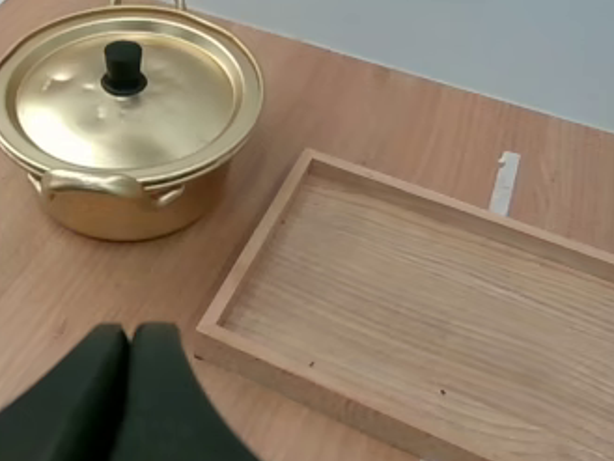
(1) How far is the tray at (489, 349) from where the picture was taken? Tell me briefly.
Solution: The distance from the camera to the tray at (489, 349) is 41.5 cm.
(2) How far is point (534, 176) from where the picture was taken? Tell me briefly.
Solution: The distance from the camera to point (534, 176) is 52.6 cm.
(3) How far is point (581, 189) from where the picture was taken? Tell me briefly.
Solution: The distance from the camera to point (581, 189) is 52.3 cm.
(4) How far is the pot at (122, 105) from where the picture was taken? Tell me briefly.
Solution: The distance from the camera to the pot at (122, 105) is 40.9 cm.
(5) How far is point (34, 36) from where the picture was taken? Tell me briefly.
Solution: The distance from the camera to point (34, 36) is 44.8 cm.
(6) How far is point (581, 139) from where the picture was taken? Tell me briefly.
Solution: The distance from the camera to point (581, 139) is 55.9 cm.
